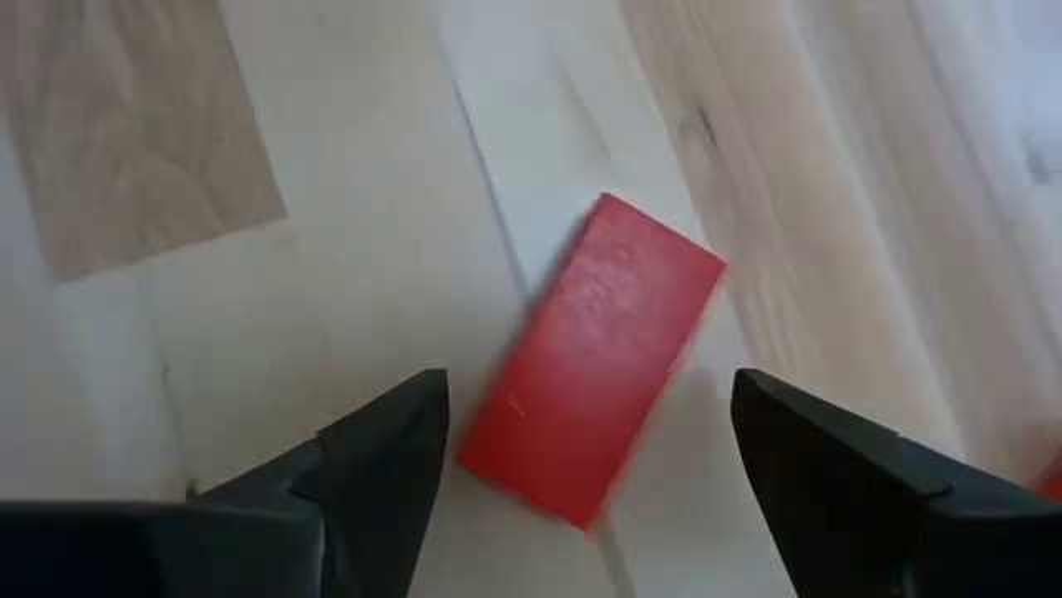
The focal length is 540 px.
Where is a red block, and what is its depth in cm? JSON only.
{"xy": [581, 381], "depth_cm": 10.3}
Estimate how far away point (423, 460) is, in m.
0.089
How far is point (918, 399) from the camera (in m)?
0.128
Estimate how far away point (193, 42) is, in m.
0.116
